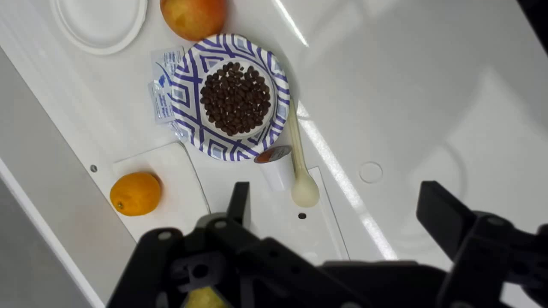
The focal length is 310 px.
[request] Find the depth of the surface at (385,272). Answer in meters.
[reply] 0.093 meters or so.
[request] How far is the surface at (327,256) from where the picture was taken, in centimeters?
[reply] I'd estimate 43.0 centimeters.
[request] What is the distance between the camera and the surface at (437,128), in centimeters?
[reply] That's 36.1 centimeters.
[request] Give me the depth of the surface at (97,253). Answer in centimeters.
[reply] Approximately 43.7 centimeters.
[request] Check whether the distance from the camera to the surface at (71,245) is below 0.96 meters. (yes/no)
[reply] Yes
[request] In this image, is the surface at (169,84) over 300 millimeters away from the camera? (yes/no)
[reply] Yes
